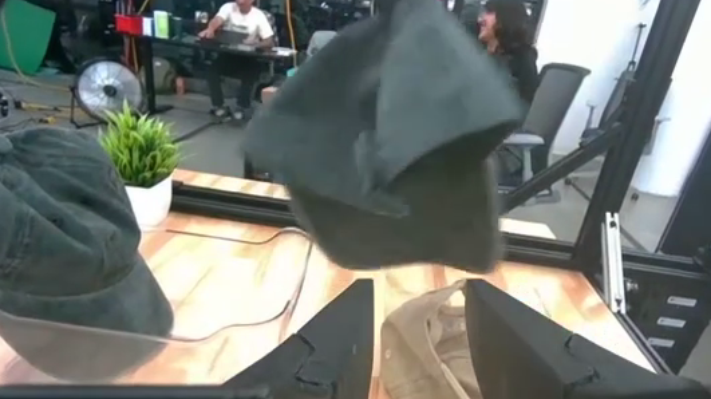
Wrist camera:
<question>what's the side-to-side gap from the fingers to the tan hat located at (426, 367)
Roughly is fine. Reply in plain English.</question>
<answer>The side-to-side move that centers the gripper on the tan hat located at (426, 367) is 3 cm to the right.</answer>
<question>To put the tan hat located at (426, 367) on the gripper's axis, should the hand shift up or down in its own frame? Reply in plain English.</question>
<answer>In gripper coordinates, the vertical direction toward the tan hat located at (426, 367) is down.</answer>
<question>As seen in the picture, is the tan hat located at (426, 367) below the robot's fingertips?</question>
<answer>Yes.</answer>
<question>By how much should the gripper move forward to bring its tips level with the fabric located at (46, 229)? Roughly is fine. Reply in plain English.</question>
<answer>The approach-axis offset between the TCP and the fabric located at (46, 229) is 19 cm.</answer>
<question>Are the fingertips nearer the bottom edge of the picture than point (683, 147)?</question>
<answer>Yes.</answer>
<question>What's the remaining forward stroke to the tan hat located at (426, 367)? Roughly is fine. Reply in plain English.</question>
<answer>Counting only the direction the gripper points, the tan hat located at (426, 367) is ahead of the jaw tips by 22 cm.</answer>
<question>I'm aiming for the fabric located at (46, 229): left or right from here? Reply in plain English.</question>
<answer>To line up with the fabric located at (46, 229), the gripper must shift left.</answer>
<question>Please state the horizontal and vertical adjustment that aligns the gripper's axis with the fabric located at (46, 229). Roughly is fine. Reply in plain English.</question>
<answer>The alignment correction needed for the fabric located at (46, 229) in the gripper's frame is 26 cm to the left and 5 cm down.</answer>
